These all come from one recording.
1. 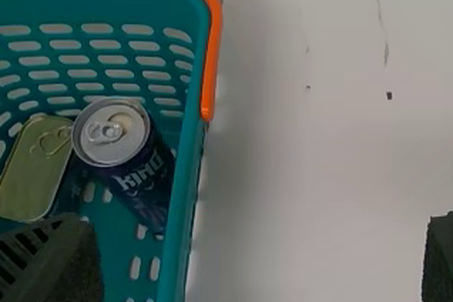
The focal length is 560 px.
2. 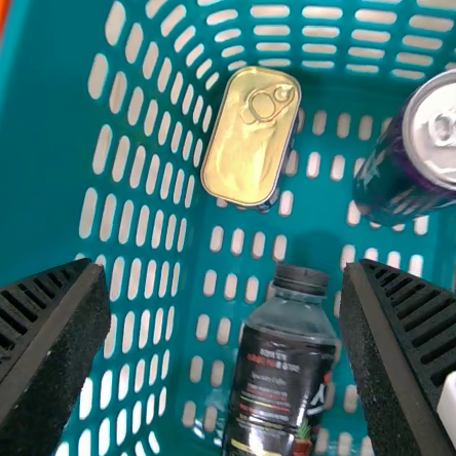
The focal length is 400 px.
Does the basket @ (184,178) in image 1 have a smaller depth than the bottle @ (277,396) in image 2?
no
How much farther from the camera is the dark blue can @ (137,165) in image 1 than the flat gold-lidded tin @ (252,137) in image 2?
8.7 cm
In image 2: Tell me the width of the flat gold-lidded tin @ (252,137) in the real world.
5.6 cm
